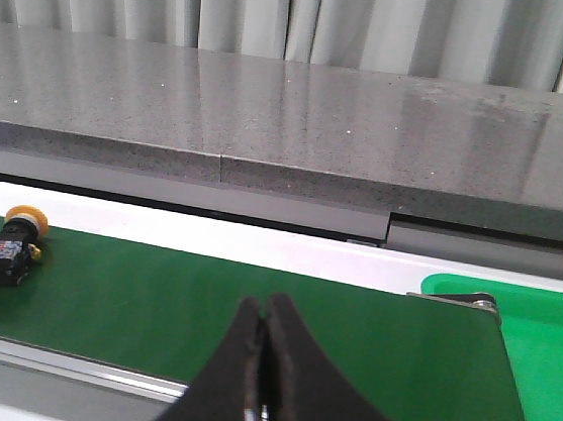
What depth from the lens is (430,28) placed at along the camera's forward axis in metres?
1.106

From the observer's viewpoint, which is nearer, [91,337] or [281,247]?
[91,337]

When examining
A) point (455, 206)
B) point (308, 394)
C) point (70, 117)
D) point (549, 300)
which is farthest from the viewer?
point (70, 117)

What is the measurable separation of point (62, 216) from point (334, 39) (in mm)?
762

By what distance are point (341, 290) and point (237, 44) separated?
92.2cm

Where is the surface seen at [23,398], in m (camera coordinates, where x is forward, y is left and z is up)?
(0.390, 0.202, -0.147)

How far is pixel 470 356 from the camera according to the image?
1.274 ft

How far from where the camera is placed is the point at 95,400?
37.4 cm

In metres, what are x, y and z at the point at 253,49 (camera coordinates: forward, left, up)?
(1.186, 0.068, 0.385)

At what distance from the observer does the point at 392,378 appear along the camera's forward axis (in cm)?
36.0

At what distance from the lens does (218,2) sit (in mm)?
1164

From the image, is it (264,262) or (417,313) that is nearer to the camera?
(417,313)

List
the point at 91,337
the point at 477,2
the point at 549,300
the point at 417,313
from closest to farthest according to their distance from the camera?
the point at 91,337, the point at 417,313, the point at 549,300, the point at 477,2

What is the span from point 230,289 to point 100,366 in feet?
0.405

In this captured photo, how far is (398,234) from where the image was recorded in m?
0.646

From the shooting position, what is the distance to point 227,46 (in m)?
1.220

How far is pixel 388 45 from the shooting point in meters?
1.142

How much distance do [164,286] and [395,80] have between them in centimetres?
82.5

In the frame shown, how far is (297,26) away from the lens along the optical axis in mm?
1137

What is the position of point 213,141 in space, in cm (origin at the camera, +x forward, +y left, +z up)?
(66.6, 9.1, 9.3)

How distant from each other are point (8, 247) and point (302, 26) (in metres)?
0.896

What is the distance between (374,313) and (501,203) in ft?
0.855

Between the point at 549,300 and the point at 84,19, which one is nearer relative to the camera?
the point at 549,300
